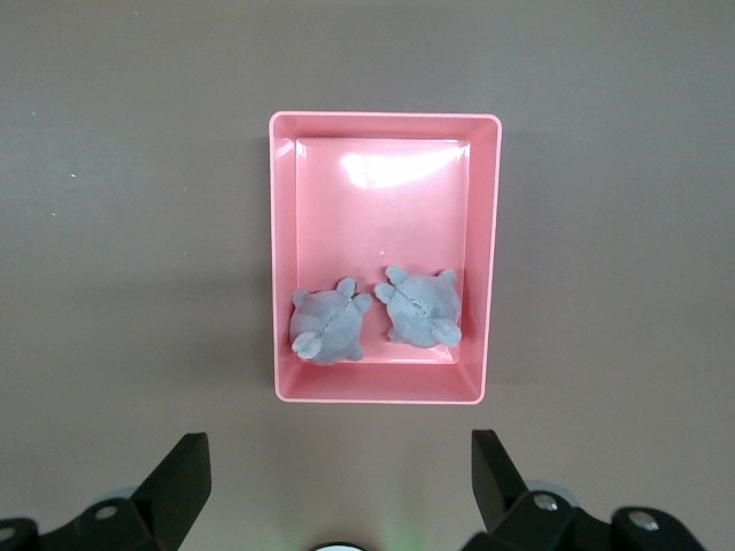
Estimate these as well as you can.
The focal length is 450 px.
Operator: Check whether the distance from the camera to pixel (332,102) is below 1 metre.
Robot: yes
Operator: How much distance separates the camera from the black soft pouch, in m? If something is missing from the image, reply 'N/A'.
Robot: N/A
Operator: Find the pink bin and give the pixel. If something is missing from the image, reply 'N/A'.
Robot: (386,258)
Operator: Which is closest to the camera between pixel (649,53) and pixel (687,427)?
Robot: pixel (649,53)
